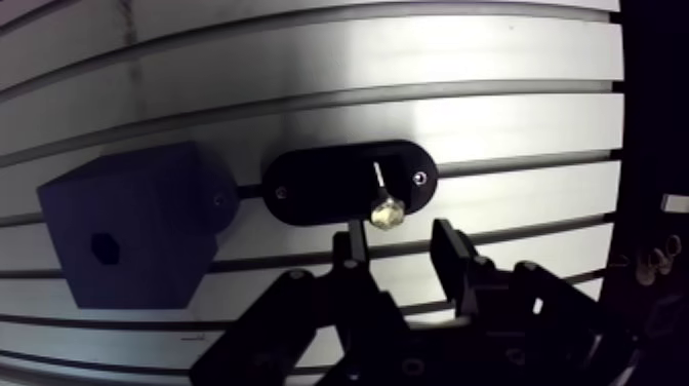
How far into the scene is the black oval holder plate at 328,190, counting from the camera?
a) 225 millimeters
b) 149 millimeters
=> a) 225 millimeters
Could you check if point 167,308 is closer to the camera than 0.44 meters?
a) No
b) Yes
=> b) Yes
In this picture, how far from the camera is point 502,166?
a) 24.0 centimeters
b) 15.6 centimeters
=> a) 24.0 centimeters
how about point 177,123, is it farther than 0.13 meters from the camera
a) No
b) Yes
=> b) Yes
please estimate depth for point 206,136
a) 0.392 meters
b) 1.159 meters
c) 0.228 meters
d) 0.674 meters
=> c) 0.228 meters
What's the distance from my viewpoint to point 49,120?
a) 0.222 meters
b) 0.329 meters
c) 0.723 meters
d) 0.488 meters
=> a) 0.222 meters
